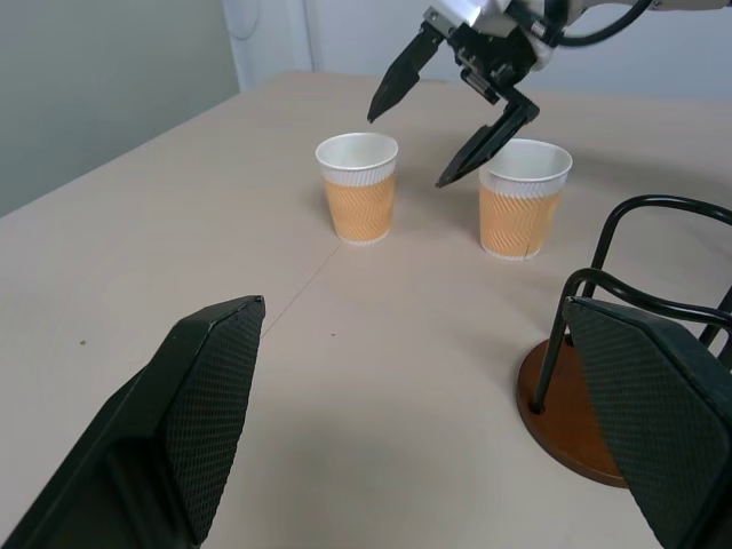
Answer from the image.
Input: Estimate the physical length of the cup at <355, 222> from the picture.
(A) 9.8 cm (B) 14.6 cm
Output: A
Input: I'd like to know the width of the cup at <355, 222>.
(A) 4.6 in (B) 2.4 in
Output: B
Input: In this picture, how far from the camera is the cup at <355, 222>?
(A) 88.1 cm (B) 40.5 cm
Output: B
